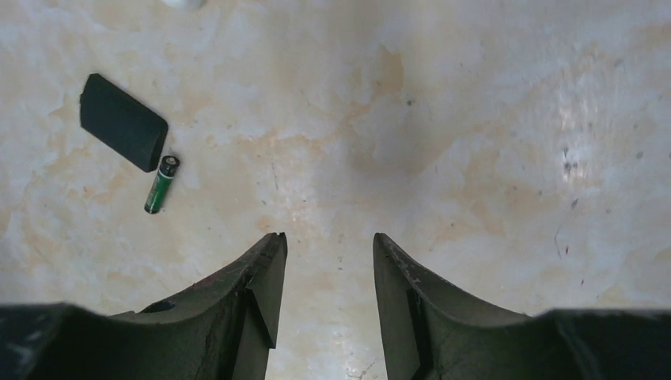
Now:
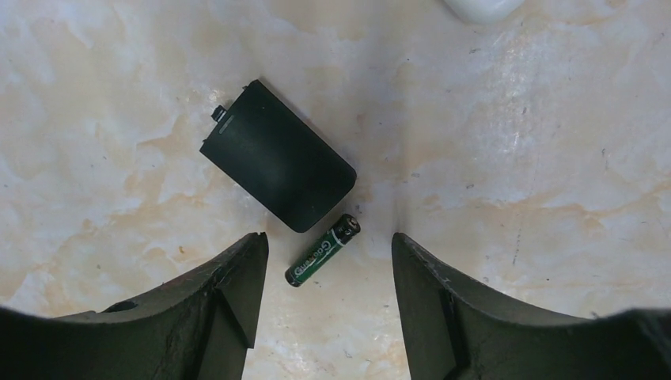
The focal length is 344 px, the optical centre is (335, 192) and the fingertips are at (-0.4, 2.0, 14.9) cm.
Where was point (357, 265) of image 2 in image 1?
[182, 194]
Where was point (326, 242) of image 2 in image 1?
[157, 177]
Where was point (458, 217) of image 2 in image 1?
[230, 151]
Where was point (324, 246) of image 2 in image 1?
[157, 180]
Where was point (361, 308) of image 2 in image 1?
[195, 231]
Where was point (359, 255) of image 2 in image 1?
[181, 186]
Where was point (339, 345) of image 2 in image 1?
[191, 264]
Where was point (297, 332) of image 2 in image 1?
[164, 254]
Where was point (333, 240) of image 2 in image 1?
[160, 175]
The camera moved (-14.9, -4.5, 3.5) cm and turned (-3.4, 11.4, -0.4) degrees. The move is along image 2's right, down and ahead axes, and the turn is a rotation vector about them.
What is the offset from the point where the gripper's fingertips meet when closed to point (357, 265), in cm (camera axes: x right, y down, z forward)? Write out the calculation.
In image 1: (182, 194)
Lens distortion: small
With the camera's turn undone = (182, 194) rotated by (3.4, -11.4, 0.4) degrees = (90, 171)
Parallax in x = 90 - 357 = -267 px
Pixels from centre = 90 - 335 = -245 px
Depth = (focal length * move right - pixels from centre * move ahead) / parallax = (344 * (-14.9) - (-245) * 3.5) / (-267) = (-5125.6 - (-857.5)) / (-267) = -4268.1 / (-267) = 16.0 cm
Right of the camera = (x - centre x) * depth / focal length = (357 - 335) * 16.0 / 344 = 1.0 cm
Down from the camera = (y - centre y) * depth / focal length = (265 - 192) * 16.0 / 344 = 3.4 cm
From the fingertips = (right, down, depth) - fingertips = (1.0, 3.4, 16.0) - (-0.4, 2.0, 14.9) = (1.4, 1.4, 1.1) cm
Would the fingertips close on that exact spot? maybe
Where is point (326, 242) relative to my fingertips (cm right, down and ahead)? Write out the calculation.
In image 1: (157, 177)
Lens distortion: small
With the camera's turn undone = (157, 177) rotated by (3.4, -11.4, 0.4) degrees = (58, 151)
Parallax in x = 58 - 326 = -268 px
Pixels from centre = 58 - 335 = -277 px
Depth = (focal length * move right - pixels from centre * move ahead) / parallax = (344 * (-14.9) - (-277) * 3.5) / (-268) = (-5125.6 - (-969.5)) / (-268) = -4156.1 / (-268) = 15.5 cm
Right of the camera = (x - centre x) * depth / focal length = (326 - 335) * 15.5 / 344 = -0.4 cm
Down from the camera = (y - centre y) * depth / focal length = (242 - 192) * 15.5 / 344 = 2.3 cm
From the fingertips = (right, down, depth) - fingertips = (-0.4, 2.3, 15.5) - (-0.4, 2.0, 14.9) = (0.0, 0.3, 0.6) cm
Would the fingertips close on that exact spot? yes
